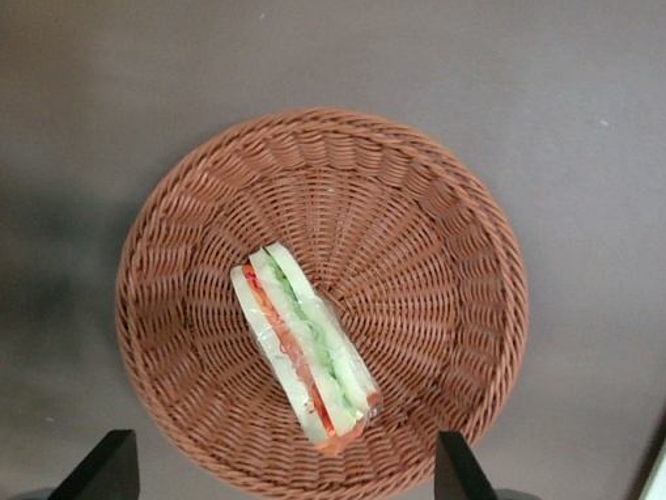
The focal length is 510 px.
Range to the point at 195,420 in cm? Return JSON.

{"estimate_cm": 38.8}

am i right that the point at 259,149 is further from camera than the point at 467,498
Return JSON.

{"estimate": true}

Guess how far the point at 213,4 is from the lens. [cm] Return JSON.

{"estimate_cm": 37.9}

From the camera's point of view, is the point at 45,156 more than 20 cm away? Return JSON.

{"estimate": true}

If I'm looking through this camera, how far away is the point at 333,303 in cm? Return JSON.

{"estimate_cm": 39.2}

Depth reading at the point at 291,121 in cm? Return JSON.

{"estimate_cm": 33.7}

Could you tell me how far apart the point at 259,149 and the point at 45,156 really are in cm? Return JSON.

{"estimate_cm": 18.1}

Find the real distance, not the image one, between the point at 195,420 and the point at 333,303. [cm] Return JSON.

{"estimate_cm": 14.1}

